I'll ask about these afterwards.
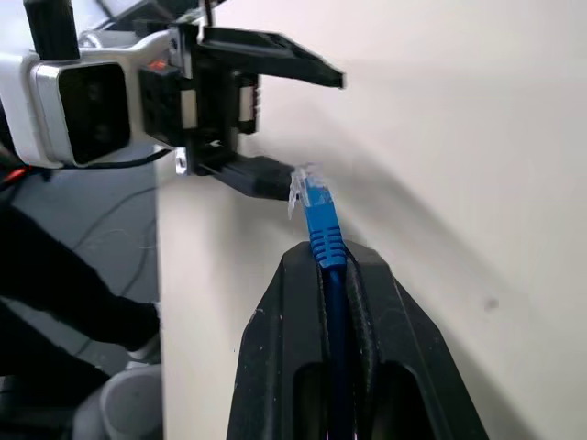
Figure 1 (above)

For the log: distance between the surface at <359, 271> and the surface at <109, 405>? 37.2 cm
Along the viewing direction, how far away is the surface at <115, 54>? 16.9 cm
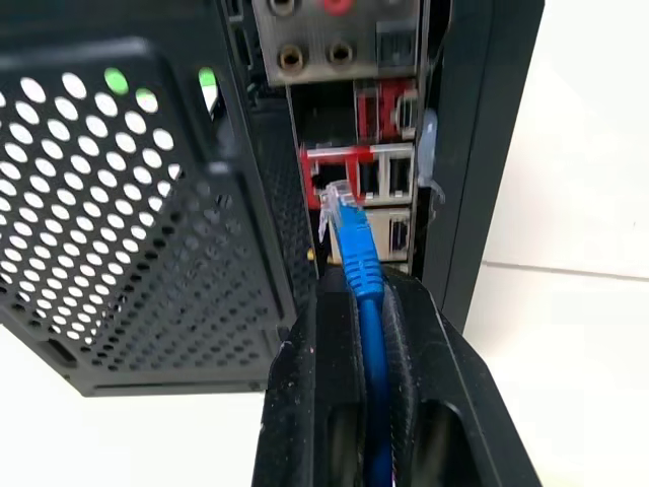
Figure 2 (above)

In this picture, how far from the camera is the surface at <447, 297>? 13.7 cm
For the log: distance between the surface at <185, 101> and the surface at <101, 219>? 4.8 cm
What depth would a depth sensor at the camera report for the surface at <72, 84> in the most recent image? 9.0 cm
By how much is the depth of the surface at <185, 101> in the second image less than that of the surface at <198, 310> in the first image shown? 12.5 cm
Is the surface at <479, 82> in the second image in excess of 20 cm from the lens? No
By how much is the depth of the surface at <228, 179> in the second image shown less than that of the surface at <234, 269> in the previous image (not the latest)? 11.9 cm
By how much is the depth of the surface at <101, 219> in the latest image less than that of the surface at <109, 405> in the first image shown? 22.9 cm
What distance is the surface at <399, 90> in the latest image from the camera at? 9.1 cm
